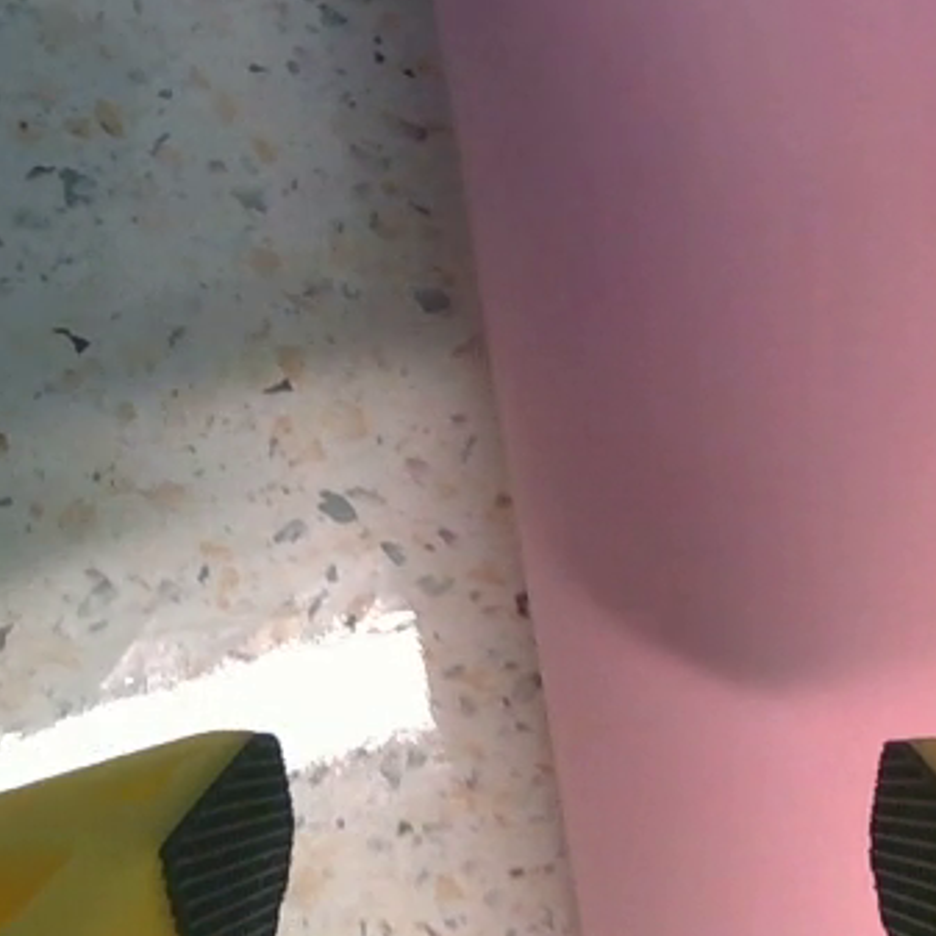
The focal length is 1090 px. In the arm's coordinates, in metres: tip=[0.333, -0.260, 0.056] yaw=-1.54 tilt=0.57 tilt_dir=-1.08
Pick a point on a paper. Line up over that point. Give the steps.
Paper: at (873, 143)
Spot straight below the gripper: (399, 597)
Offset right in the image ≈ 0.025 m
Offset up in the image ≈ 0.053 m
Image right, in the arm's axes = (cos(yaw), sin(yaw)) = (cos(-1.54), sin(-1.54)) = (0.031, -1.000)
Image up, in the arm's axes = (-sin(yaw), cos(yaw)) = (1.000, 0.031)
Move = offset right × image right + offset up × image up = 0.025 × (0.031, -1.000) + 0.053 × (1.000, 0.031) = (0.054, -0.023) m
New position = tip + move = (0.333, -0.260) + (0.054, -0.023) = (0.387, -0.283) m
Distance to move = √(0.054² + (-0.023)²) = 0.059 m
Already lined up (within 0.02 m)? 0.059 ≥ 0.02, so no
